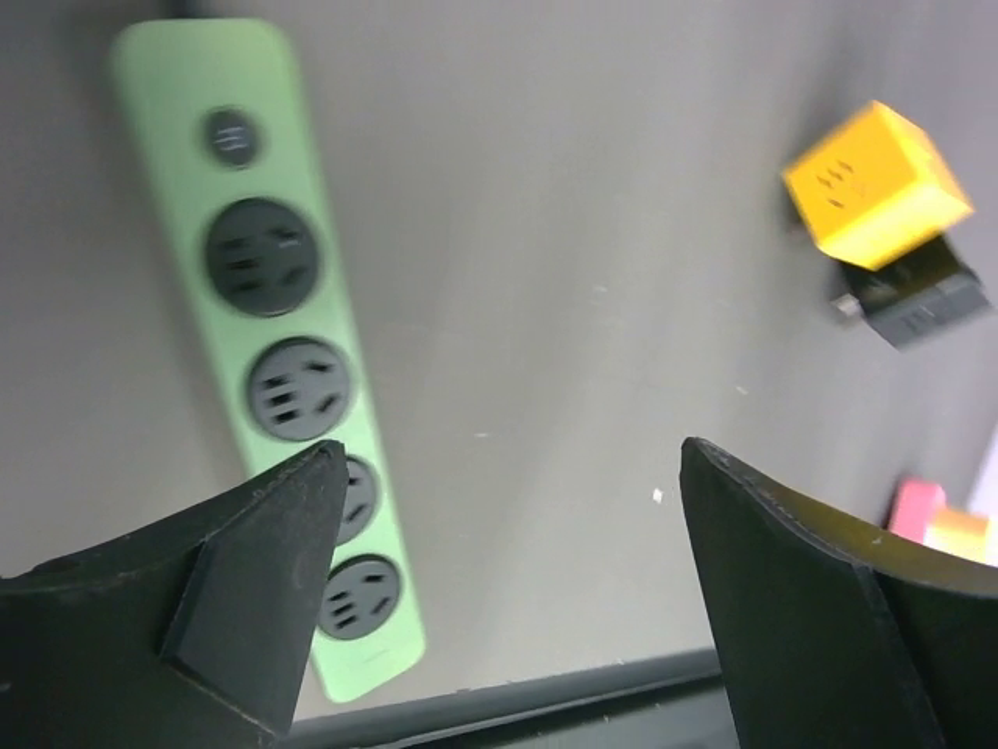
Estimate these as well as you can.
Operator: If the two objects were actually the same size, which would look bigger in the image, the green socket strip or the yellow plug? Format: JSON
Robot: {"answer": "the green socket strip"}
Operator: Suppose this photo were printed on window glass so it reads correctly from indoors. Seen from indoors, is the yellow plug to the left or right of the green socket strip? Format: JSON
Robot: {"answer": "right"}
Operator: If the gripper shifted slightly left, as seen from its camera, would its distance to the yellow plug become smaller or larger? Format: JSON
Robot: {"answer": "larger"}
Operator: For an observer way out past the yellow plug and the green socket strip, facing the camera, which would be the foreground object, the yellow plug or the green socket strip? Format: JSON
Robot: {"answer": "the yellow plug"}
